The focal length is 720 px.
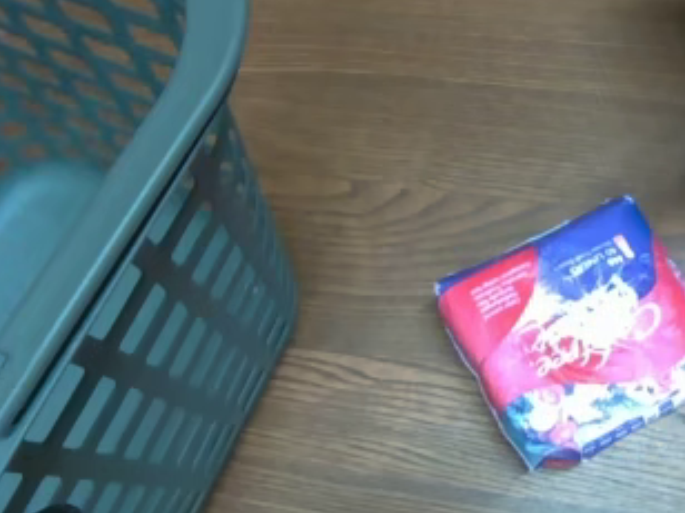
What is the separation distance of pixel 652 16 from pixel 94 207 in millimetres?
459

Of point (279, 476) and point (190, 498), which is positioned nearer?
point (190, 498)

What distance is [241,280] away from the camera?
0.34 m

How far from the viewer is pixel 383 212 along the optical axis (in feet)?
1.65

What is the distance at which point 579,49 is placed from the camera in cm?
51.9

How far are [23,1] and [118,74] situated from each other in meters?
0.05

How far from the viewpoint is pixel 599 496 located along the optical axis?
406 mm

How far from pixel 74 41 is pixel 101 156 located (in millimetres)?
142

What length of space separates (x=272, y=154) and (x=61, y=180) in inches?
5.55

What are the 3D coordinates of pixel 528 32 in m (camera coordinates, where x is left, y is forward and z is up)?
(-0.139, 0.533, 0.168)

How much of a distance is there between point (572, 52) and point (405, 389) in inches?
10.86

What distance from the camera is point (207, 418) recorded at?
0.36 metres

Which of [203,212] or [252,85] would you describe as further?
[252,85]

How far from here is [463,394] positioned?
445 mm

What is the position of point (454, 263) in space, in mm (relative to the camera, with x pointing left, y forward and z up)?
(-76, 478, -5)

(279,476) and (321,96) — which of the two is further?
(321,96)

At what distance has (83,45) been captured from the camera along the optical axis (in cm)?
35.7

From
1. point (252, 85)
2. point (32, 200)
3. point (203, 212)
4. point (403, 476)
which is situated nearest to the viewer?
point (203, 212)

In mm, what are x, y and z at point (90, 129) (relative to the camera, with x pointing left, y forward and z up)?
(146, 457, 74)

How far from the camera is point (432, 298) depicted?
1.549 ft

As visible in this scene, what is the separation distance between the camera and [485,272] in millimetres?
418

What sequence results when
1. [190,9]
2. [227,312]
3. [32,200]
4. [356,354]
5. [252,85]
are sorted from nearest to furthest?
[190,9]
[227,312]
[356,354]
[32,200]
[252,85]

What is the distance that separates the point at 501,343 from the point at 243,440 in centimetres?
17.9
